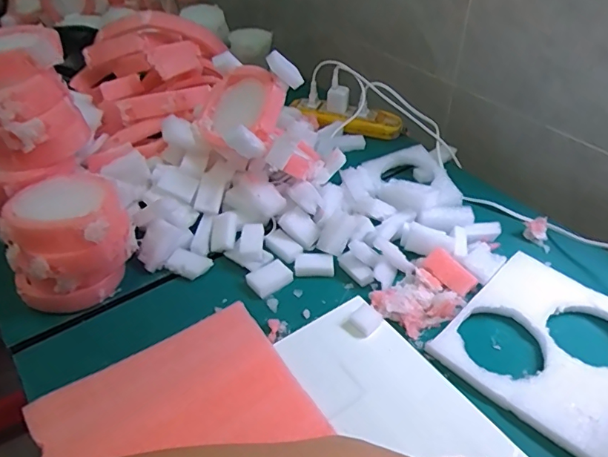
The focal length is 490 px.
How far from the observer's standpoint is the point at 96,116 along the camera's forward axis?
67.1 centimetres

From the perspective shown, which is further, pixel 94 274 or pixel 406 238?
pixel 406 238

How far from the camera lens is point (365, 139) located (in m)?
0.746

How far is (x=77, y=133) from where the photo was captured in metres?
0.524

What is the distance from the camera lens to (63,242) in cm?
45.1

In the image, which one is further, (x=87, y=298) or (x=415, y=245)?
(x=415, y=245)

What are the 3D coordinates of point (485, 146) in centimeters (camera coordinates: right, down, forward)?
(30.8, -13.9, 82.1)

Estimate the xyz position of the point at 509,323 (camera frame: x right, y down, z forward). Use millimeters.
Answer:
(209, 97, 492)

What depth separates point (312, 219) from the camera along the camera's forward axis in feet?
1.931

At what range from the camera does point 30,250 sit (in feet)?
1.512

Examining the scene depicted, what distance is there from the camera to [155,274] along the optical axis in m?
0.540

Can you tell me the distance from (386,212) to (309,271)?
119mm

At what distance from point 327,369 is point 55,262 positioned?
0.265 meters

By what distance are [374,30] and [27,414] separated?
850 mm

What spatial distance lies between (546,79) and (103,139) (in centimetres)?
63.1

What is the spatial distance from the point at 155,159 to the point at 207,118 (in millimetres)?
84

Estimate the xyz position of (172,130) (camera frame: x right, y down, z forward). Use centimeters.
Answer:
(-15.7, -11.7, 58.7)

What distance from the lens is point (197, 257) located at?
555 mm

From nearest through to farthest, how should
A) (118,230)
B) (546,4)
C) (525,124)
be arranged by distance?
(118,230), (546,4), (525,124)

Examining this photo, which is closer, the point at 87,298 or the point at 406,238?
the point at 87,298

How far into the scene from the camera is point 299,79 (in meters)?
0.561

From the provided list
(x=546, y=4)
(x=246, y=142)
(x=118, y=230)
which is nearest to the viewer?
(x=118, y=230)

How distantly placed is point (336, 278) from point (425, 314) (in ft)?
0.347
